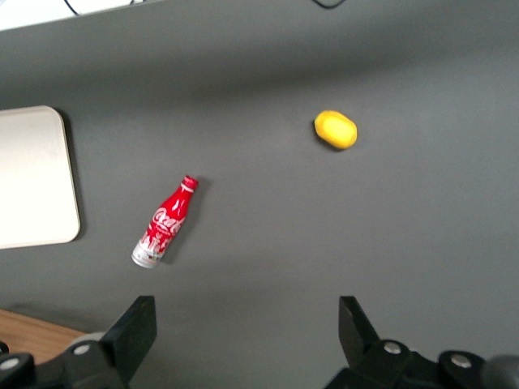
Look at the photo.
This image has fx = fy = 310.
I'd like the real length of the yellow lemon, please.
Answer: 3.1 inches
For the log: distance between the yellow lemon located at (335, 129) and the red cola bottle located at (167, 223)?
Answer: 13.3 inches
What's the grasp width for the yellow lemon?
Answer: 2.2 inches
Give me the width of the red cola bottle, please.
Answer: 2.1 inches
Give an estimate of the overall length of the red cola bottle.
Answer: 7.7 inches
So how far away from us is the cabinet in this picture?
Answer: 23.6 inches
